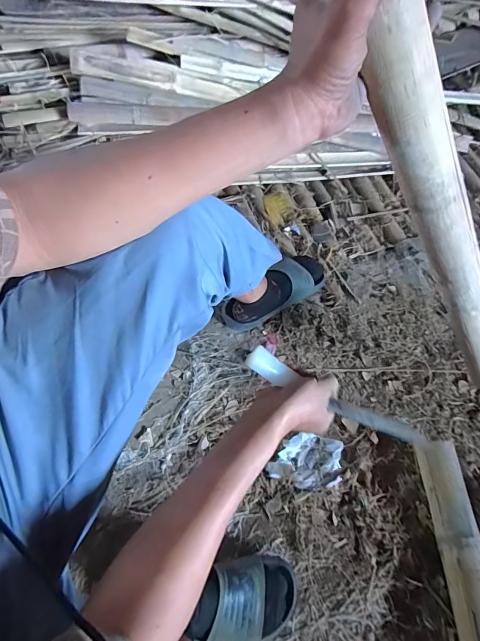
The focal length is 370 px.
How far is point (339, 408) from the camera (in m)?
0.53
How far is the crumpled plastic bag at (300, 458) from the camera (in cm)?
73.3
